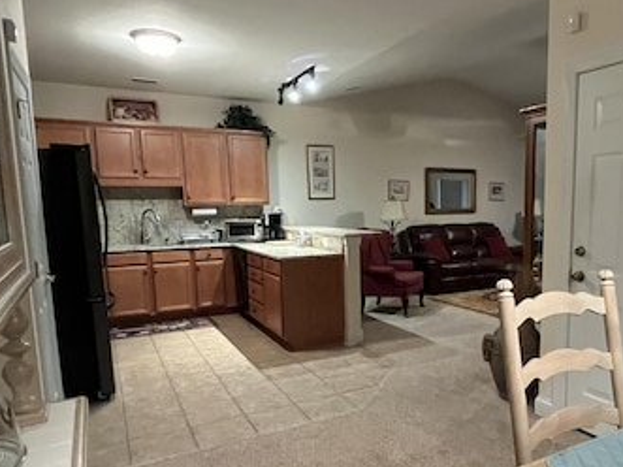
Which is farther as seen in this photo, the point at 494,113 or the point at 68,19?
the point at 494,113

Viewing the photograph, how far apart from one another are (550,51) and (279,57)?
266cm

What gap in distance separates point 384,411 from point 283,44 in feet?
10.1

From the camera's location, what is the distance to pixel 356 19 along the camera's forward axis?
3832 mm

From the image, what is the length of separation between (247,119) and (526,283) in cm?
417

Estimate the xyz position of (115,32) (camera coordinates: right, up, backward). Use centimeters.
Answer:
(-143, 150, -423)

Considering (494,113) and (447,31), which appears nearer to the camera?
(447,31)

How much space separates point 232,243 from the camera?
6.01 meters

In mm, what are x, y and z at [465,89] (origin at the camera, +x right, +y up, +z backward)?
(2443, 2215, -7627)

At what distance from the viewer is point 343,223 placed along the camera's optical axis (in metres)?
7.03

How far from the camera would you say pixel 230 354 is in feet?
14.7

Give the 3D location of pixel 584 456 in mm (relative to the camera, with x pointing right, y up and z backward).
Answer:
(626, -513, -1020)

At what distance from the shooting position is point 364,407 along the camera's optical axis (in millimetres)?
3097

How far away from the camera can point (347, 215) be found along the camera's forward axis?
7.02m

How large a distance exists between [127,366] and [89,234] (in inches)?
57.2

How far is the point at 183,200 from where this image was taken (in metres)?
6.14

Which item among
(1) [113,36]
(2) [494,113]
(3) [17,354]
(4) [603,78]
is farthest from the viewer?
(2) [494,113]

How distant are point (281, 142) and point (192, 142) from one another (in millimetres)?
1190

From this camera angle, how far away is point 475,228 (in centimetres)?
732

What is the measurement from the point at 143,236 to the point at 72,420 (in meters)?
4.86

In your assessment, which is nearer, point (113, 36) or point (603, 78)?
point (603, 78)

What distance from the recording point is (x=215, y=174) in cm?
613

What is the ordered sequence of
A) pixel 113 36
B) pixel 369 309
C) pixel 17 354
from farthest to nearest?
pixel 369 309 → pixel 113 36 → pixel 17 354
